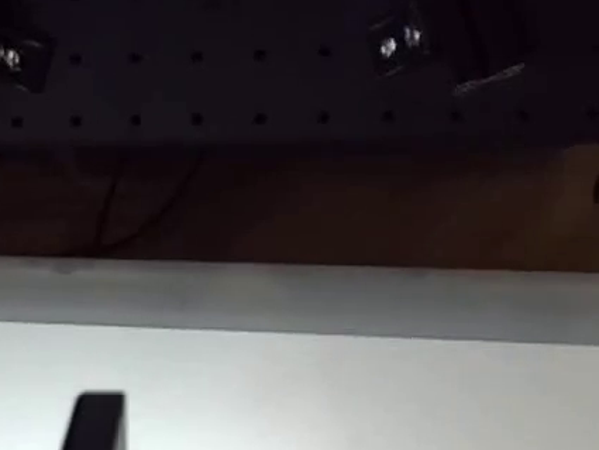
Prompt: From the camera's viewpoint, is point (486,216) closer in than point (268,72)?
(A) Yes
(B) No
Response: B

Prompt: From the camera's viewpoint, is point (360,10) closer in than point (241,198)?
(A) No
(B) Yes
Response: B

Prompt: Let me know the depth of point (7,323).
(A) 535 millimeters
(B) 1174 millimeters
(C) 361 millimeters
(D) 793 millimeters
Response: A

